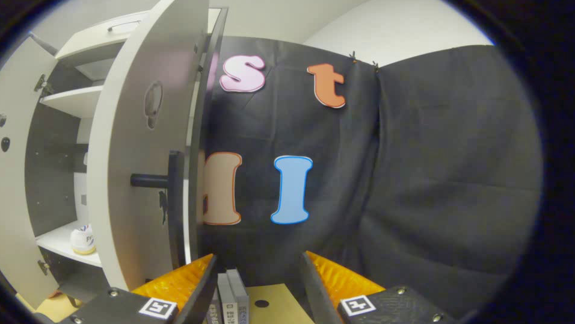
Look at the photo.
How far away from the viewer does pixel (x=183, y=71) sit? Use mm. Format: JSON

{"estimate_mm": 220}

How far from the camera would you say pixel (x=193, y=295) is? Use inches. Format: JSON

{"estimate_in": 2.5}

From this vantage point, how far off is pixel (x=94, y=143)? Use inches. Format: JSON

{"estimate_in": 2.6}

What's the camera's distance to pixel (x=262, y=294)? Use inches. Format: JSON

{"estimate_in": 26.7}

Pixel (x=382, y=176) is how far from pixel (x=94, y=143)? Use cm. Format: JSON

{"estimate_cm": 102.5}

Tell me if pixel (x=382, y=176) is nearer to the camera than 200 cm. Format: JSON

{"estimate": true}

